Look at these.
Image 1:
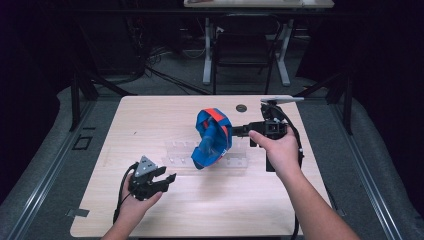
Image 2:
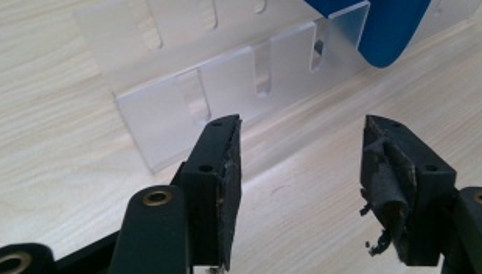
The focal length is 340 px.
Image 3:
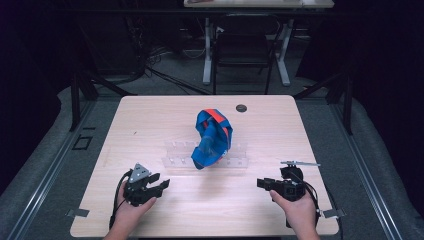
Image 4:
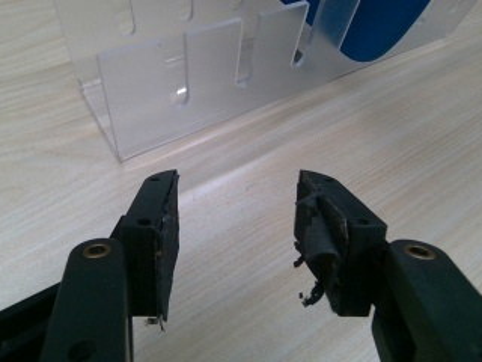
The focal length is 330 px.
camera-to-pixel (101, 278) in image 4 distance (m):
0.06
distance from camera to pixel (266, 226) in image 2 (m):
0.18
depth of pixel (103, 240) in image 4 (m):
0.07
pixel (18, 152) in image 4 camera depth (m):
0.16
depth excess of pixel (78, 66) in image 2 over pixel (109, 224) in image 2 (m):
0.06
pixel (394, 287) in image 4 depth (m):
0.07
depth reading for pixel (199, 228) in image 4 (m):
0.16
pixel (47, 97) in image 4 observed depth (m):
0.19
